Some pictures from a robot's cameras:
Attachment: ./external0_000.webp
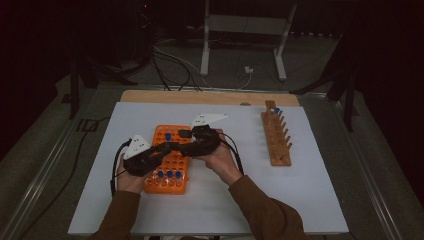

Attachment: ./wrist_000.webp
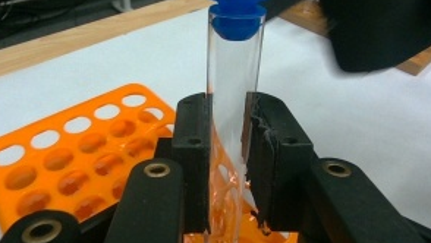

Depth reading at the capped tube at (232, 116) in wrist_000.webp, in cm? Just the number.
7.7
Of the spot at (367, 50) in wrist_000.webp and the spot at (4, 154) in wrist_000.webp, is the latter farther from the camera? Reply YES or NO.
YES
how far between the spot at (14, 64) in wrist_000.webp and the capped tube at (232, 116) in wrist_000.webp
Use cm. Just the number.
39.4
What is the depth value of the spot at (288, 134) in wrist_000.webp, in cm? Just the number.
7.7
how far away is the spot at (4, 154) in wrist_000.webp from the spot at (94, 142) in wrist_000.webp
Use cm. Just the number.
10.1
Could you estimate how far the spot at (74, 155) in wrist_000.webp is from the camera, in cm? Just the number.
19.4
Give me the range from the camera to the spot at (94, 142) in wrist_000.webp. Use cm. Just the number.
20.8
